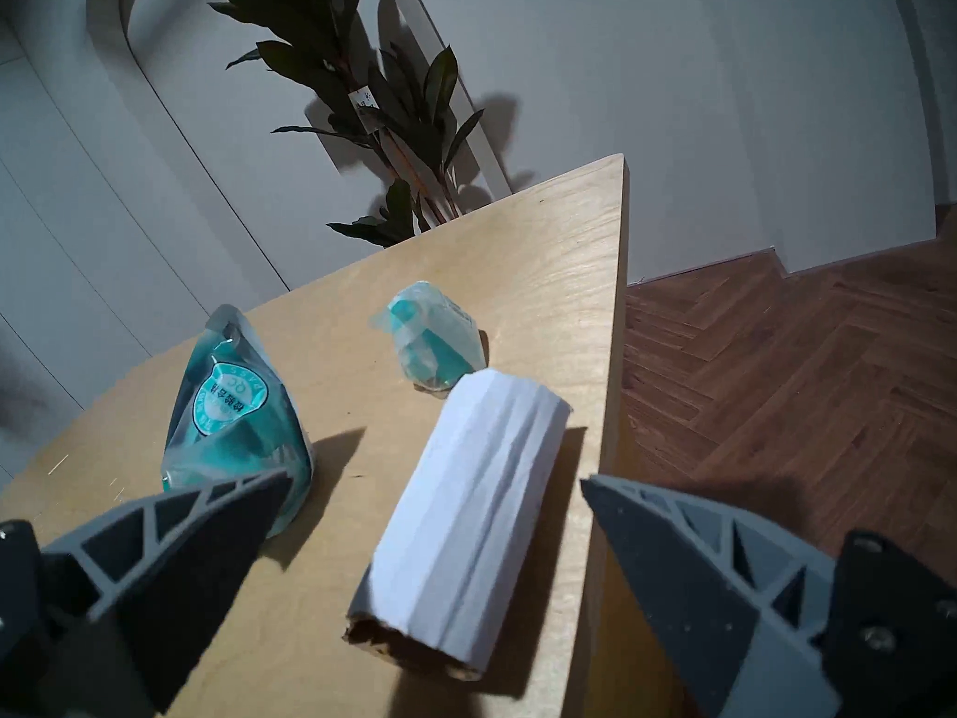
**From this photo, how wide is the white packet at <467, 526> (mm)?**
The physical width of the white packet at <467, 526> comes out to 41mm.

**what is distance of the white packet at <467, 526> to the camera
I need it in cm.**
In this image, the depth of the white packet at <467, 526> is roughly 12.6cm.

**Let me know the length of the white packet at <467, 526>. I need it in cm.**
A ruler laid along the white packet at <467, 526> would read about 8.8cm.

